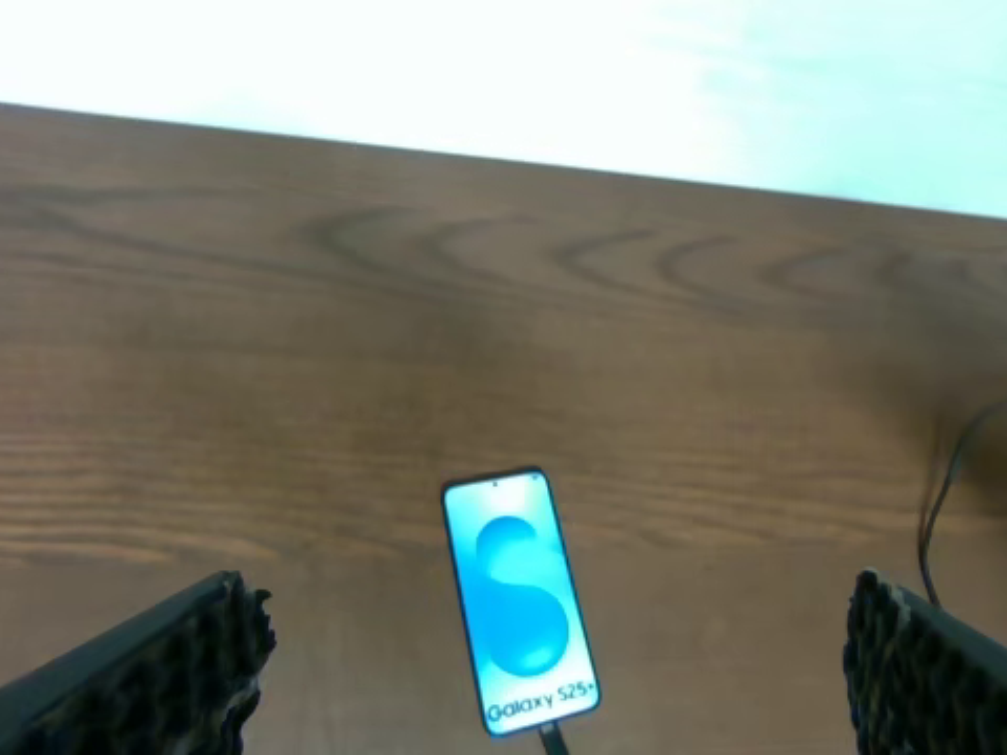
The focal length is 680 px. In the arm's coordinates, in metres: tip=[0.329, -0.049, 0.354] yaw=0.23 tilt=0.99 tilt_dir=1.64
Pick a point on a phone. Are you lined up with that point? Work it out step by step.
Phone: at (531, 661)
Where the gripper would land, going straight down: (412, 722)
Offset right in the image: about 0.069 m
Offset up in the image: about 0.035 m
Image right, in the arm's axes = (cos(yaw), sin(yaw)) = (cos(0.23), sin(0.23)) = (0.974, 0.228)
Image up, in the arm's axes = (-sin(yaw), cos(yaw)) = (-0.228, 0.974)
Move = offset right * image right + offset up * image up = 0.069 * (0.974, 0.228) + 0.035 * (-0.228, 0.974) = (0.059, 0.050) m
New position = tip + move = (0.329, -0.049) + (0.059, 0.050) = (0.388, 0.001) m
Distance to move = sqrt(0.059^2 + 0.050^2) = 0.077 m
Lined up (within 0.02 m)? 0.077 >= 0.02, so no
